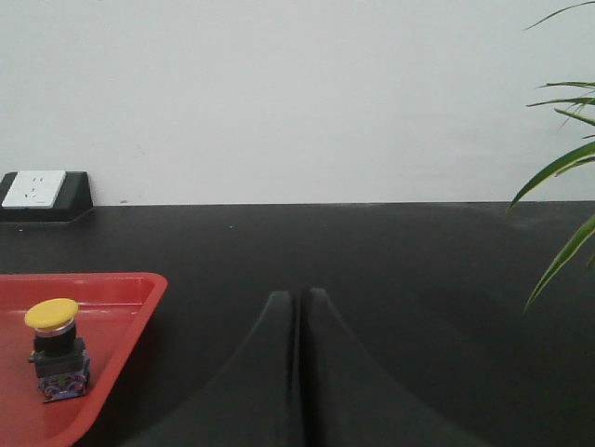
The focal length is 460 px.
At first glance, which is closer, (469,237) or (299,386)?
(299,386)

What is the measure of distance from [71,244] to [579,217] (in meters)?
0.841

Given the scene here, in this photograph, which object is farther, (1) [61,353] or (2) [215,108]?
(2) [215,108]

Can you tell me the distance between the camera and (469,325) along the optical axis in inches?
19.15

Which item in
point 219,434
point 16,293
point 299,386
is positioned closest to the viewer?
point 219,434

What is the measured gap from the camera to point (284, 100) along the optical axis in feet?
2.719

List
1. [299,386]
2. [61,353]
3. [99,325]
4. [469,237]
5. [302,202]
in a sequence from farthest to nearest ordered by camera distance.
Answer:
1. [302,202]
2. [469,237]
3. [99,325]
4. [61,353]
5. [299,386]

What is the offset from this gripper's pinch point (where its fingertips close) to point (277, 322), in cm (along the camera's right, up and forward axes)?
(-0.4, 0.6, -2.3)

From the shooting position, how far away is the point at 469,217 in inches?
31.58

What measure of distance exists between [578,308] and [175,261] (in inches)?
19.78

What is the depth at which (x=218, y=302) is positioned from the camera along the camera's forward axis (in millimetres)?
531

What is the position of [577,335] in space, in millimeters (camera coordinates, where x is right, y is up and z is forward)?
(285, -128, 467)

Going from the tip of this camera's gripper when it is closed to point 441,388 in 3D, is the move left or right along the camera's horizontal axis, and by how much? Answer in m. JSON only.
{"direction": "right", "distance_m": 0.124}

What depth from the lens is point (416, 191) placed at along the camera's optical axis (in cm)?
88.7

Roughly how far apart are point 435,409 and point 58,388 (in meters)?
0.306

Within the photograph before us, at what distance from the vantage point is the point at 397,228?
75.3 centimetres

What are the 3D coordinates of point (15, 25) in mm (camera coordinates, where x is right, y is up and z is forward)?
(-479, 314, 788)

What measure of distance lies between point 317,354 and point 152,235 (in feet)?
2.277

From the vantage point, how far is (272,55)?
2.633 ft

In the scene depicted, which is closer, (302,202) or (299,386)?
(299,386)

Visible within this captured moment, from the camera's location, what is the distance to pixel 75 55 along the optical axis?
803 millimetres

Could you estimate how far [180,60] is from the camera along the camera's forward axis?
80.6 cm

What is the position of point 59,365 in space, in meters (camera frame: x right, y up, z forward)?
(-0.189, -0.125, 0.372)

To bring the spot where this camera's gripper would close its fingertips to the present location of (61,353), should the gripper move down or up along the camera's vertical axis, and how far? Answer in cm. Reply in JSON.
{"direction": "down", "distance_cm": 8.6}

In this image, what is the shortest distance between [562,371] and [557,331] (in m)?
0.068

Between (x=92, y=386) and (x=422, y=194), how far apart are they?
67.2cm

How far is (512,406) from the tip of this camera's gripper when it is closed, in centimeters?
33.5
